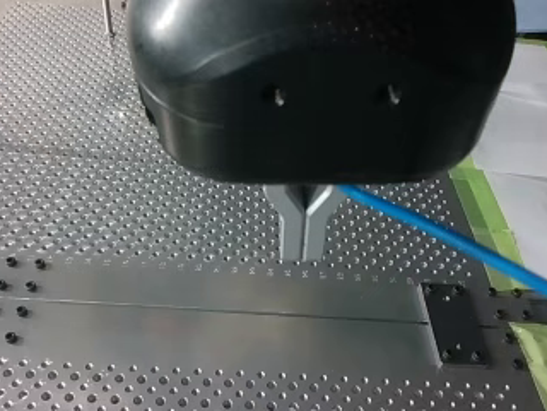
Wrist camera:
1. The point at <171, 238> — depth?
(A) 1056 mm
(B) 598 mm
B
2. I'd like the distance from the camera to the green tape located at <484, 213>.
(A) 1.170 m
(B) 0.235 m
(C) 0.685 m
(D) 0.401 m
C
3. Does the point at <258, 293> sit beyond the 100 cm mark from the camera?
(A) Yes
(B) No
B
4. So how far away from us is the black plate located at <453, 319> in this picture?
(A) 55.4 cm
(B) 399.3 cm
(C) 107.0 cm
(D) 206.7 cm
A
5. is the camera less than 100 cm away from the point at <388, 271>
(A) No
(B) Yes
B
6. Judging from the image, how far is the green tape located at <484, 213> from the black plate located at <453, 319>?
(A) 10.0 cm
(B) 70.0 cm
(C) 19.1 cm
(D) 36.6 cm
C
